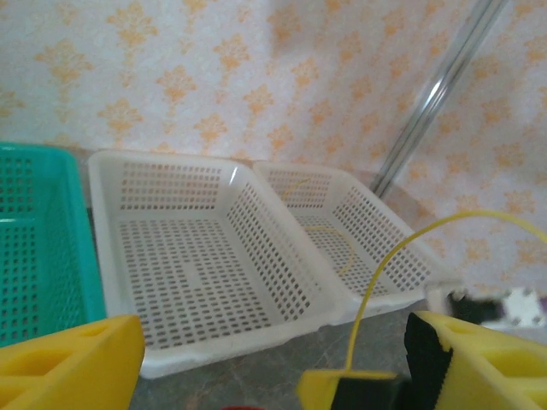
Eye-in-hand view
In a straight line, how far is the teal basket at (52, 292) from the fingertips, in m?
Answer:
About 0.385 metres from the teal basket at (52, 292).
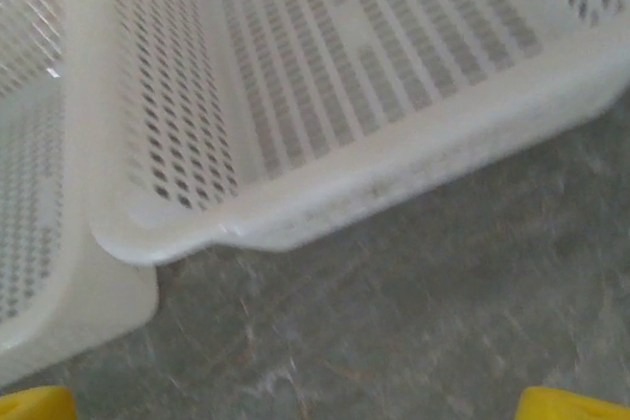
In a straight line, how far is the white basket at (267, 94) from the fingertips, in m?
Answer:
About 0.259 metres from the white basket at (267, 94).
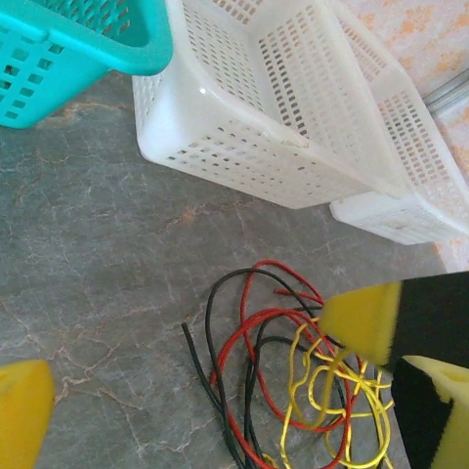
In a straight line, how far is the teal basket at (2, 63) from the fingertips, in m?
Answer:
About 0.167 metres from the teal basket at (2, 63).
